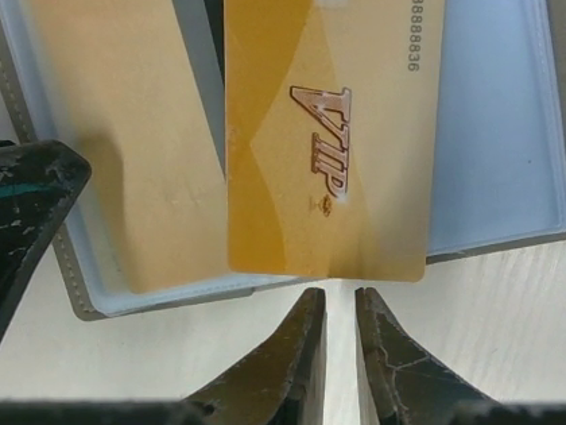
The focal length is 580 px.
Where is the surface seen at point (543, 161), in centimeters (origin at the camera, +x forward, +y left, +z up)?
(15.2, -7.1, 1.4)

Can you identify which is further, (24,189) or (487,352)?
(487,352)

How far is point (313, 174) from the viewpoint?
0.505ft

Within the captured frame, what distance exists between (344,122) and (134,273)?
7.7 cm

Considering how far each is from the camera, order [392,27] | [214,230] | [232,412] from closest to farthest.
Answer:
[232,412] → [392,27] → [214,230]

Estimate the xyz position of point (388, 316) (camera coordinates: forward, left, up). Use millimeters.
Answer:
(118, -22, -21)

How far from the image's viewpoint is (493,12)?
0.143 meters

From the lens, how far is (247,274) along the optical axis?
6.59 inches

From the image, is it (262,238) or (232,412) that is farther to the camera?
(262,238)

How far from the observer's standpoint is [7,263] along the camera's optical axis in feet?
0.459

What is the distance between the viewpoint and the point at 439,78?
0.149 metres

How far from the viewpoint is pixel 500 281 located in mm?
162

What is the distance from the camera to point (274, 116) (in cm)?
15.3

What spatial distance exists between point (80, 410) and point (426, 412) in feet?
0.160

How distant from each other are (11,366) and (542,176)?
0.590ft

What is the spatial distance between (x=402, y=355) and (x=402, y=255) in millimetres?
63

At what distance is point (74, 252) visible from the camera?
0.606ft

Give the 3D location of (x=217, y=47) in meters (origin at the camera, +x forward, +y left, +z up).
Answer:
(0.155, 0.016, 0.042)

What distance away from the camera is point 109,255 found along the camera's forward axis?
179 millimetres

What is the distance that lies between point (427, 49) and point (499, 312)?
78 mm

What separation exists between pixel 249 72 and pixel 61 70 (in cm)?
5.3

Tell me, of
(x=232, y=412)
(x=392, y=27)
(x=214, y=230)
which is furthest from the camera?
(x=214, y=230)
